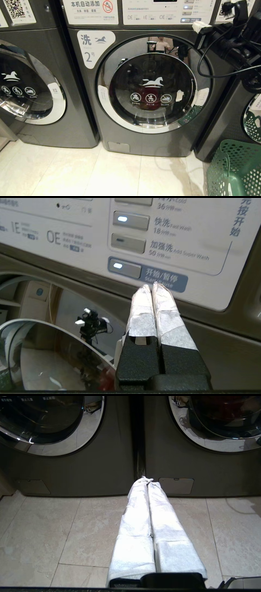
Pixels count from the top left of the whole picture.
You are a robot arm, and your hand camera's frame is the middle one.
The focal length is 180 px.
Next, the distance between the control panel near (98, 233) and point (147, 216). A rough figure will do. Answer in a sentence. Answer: A straight line from the control panel near (98, 233) to point (147, 216) would be 50 millimetres long.
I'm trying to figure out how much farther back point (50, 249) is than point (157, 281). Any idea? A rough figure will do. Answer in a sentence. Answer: In this image, point (50, 249) is behind point (157, 281) by roughly 41 millimetres.
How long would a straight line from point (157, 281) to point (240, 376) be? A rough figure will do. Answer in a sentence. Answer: The actual distance between point (157, 281) and point (240, 376) is close to 110 millimetres.
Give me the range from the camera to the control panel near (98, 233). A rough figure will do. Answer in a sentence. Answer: From the viewpoint of this photo, the control panel near (98, 233) is 166 millimetres away.
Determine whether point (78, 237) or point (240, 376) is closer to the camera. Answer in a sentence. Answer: Checking point (78, 237) against point (240, 376), the one with less depth is point (240, 376).
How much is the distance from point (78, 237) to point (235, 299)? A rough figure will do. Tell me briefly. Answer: The distance of point (78, 237) from point (235, 299) is about 152 millimetres.
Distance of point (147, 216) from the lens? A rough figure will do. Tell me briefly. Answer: The camera's distance to point (147, 216) comes out to 142 millimetres.
